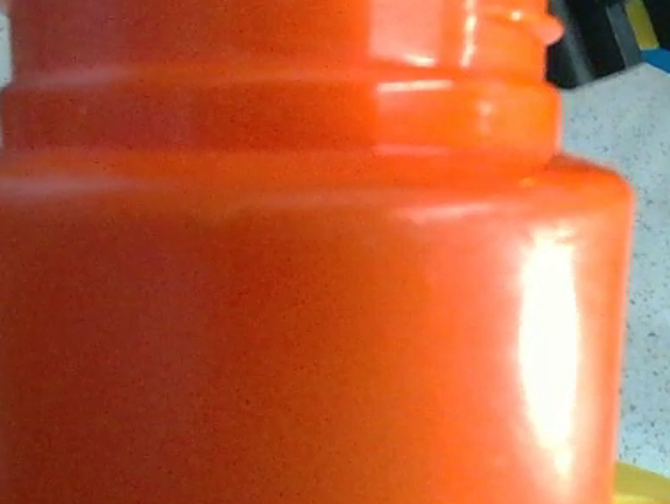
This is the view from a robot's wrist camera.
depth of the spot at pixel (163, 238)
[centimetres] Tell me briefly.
It's roughly 4.2 cm from the lens.

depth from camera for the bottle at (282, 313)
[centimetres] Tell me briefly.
Somewhere near 4.3 cm.

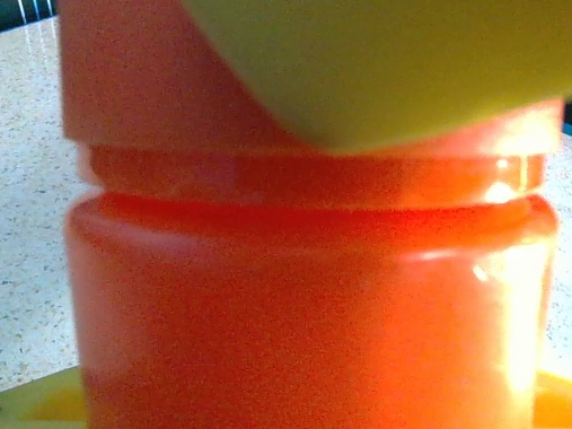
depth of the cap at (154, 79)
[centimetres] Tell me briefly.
It's roughly 4.4 cm from the lens.

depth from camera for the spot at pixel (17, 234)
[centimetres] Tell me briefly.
Somewhere near 29.4 cm.

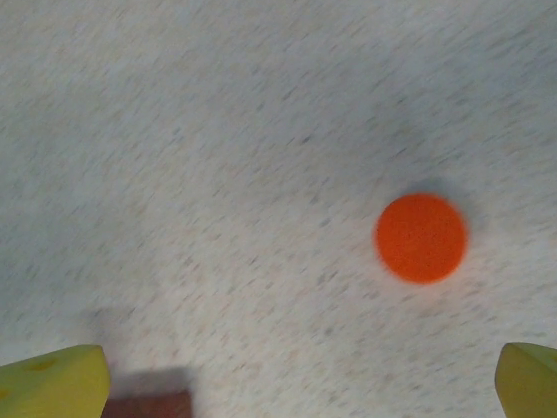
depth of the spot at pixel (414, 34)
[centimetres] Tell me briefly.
It's roughly 26.4 cm from the lens.

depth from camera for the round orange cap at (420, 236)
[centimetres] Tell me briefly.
Somewhere near 21.4 cm.

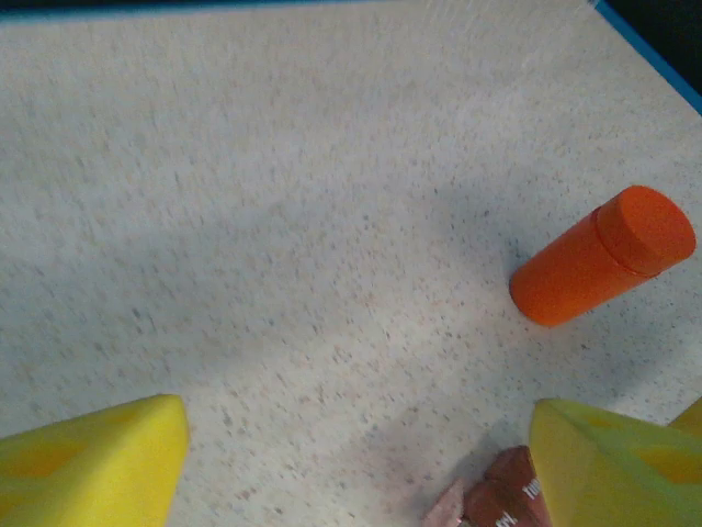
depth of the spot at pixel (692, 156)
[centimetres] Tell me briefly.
It's roughly 48.3 cm from the lens.

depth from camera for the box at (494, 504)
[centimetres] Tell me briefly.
Somewhere near 23.0 cm.

